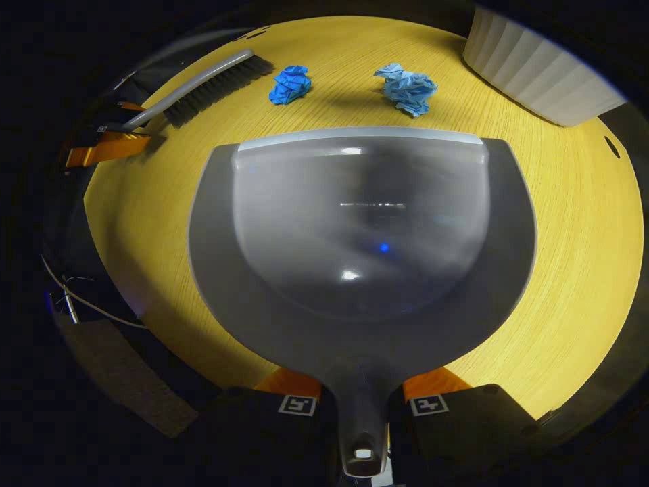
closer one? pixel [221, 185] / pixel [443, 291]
pixel [443, 291]
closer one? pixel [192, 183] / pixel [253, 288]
pixel [253, 288]
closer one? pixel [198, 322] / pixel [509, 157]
pixel [509, 157]
